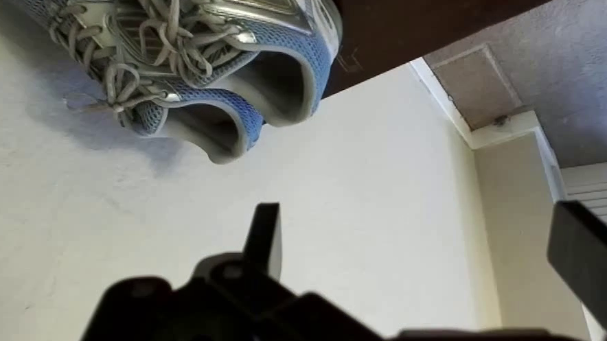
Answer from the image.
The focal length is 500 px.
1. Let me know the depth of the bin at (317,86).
not in this picture
2. Can you tell me whether the spot at pixel (403,20) or the spot at pixel (405,317) is closer to the camera?
the spot at pixel (403,20)
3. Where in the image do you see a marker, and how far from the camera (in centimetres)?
can't see any marker
4. Depth of the spot at pixel (118,143) from the viewer?
49.5 centimeters
